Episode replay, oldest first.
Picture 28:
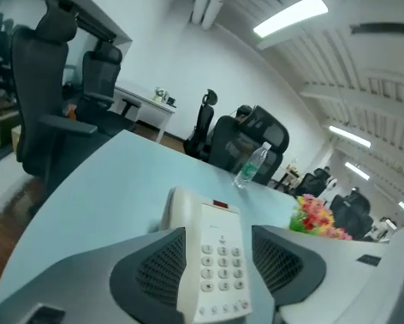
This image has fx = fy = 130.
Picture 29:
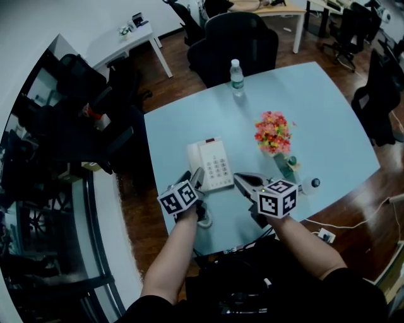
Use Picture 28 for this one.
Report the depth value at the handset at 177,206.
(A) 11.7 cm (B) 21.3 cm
B
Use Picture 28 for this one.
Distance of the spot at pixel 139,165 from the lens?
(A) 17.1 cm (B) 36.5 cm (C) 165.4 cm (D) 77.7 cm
B
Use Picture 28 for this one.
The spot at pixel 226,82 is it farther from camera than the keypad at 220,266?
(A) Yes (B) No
A
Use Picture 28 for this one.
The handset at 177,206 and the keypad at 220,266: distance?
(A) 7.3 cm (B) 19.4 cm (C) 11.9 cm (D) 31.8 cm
C
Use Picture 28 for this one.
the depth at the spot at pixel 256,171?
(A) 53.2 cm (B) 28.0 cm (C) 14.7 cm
A
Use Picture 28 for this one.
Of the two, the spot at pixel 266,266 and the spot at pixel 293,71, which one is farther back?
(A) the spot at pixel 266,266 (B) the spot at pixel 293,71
B
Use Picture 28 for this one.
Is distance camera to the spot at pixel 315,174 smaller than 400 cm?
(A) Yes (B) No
A
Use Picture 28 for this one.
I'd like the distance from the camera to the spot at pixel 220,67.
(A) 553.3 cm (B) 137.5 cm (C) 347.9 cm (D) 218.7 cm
D
